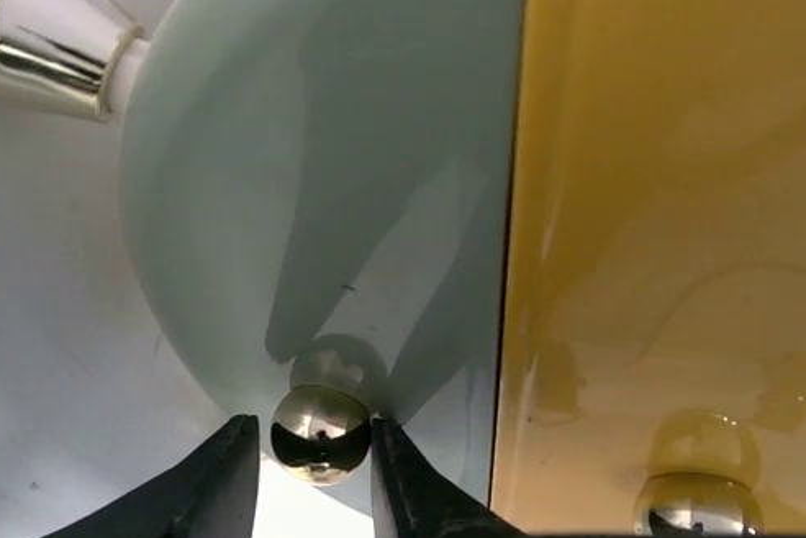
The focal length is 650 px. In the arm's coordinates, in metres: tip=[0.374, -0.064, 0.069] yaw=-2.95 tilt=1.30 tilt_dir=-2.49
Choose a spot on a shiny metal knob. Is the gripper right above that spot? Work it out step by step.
Shiny metal knob: pixel (43, 40)
Where the gripper would land: (312, 429)
Offset right in the image ≈ -0.025 m
Offset up in the image ≈ 0.081 m
Image right, in the arm's axes = (cos(yaw), sin(yaw)) = (cos(-2.95), sin(-2.95)) = (-0.982, -0.190)
Image up, in the arm's axes = (-sin(yaw), cos(yaw)) = (0.190, -0.982)
Move = offset right × image right + offset up × image up = -0.025 × (-0.982, -0.190) + 0.081 × (0.190, -0.982) = (0.040, -0.075) m
New position = tip + move = (0.374, -0.064) + (0.040, -0.075) = (0.414, -0.139) m
Distance to move = √(0.040² + (-0.075)²) = 0.085 m
Lined up (within 0.02 m)? 0.085 ≥ 0.02, so no
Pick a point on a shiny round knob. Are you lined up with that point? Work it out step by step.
Shiny round knob: pixel (320, 425)
Where the gripper would land: (312, 429)
Offset right in the image ≈ -0.011 m
Offset up in the image ≈ 0.008 m
Image right, in the arm's axes = (cos(yaw), sin(yaw)) = (cos(-2.95), sin(-2.95)) = (-0.982, -0.190)
Image up, in the arm's axes = (-sin(yaw), cos(yaw)) = (0.190, -0.982)
Move = offset right × image right + offset up × image up = -0.011 × (-0.982, -0.190) + 0.008 × (0.190, -0.982) = (0.012, -0.006) m
New position = tip + move = (0.374, -0.064) + (0.012, -0.006) = (0.386, -0.070) m
Distance to move = √(0.012² + (-0.006)²) = 0.013 m
Lined up (within 0.02 m)? 0.013 < 0.02, so yes
